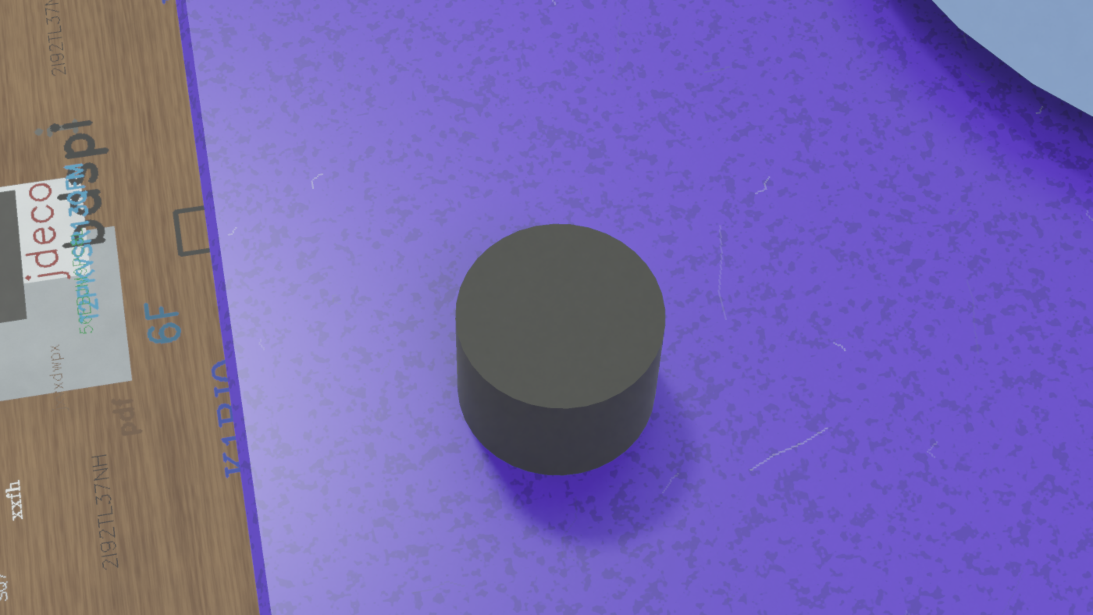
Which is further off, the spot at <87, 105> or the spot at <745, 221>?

spot at <87, 105>

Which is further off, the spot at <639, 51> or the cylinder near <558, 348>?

spot at <639, 51>

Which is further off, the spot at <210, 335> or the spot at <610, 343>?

spot at <210, 335>

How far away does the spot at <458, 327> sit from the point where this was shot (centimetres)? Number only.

37.6

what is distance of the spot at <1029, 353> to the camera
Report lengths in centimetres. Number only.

40.6

